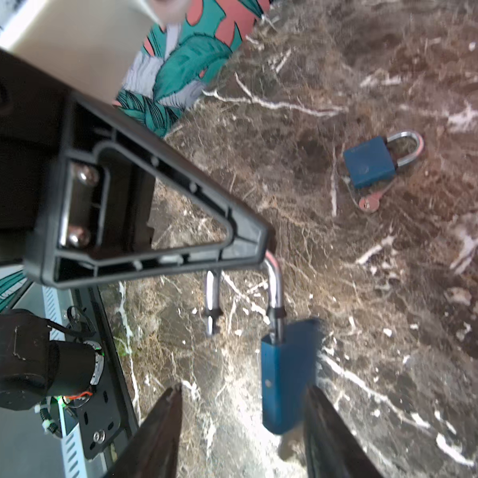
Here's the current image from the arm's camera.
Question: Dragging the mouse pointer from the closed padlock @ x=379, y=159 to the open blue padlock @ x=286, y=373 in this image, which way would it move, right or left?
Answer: left

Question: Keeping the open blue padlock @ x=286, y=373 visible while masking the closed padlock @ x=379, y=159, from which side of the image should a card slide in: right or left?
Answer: right

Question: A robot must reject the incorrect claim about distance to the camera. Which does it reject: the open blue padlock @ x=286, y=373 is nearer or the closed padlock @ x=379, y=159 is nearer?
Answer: the closed padlock is nearer

